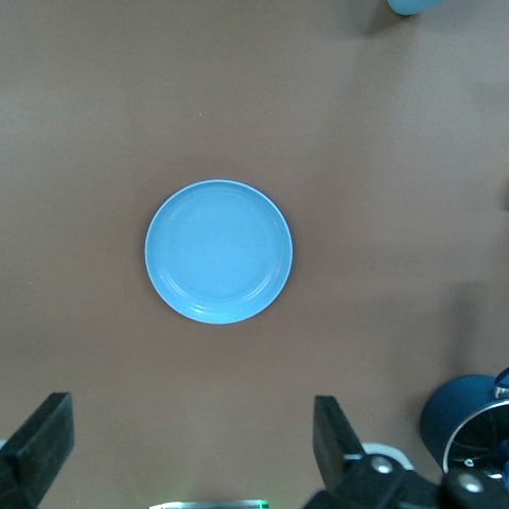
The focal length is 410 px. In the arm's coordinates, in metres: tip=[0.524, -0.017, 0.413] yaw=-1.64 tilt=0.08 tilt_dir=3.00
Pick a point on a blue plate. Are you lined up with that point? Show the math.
Blue plate: at (217, 238)
Going straight down, the gripper lands at: (215, 242)
Gap right in the image ≈ 0.005 m
Gap up in the image ≈ 0.006 m
Image right, in the arm's axes = (cos(yaw), sin(yaw)) = (cos(-1.64), sin(-1.64)) = (-0.069, -0.998)
Image up, in the arm's axes = (-sin(yaw), cos(yaw)) = (0.998, -0.069)
Move = gap right × image right + gap up × image up = 0.005 × (-0.069, -0.998) + 0.006 × (0.998, -0.069) = (0.006, -0.005) m
New position = tip + move = (0.524, -0.017) + (0.006, -0.005) = (0.530, -0.022) m
Distance to move = √(0.006² + (-0.005)²) = 0.008 m
Lined up (within 0.02 m)? 0.008 < 0.02, so yes
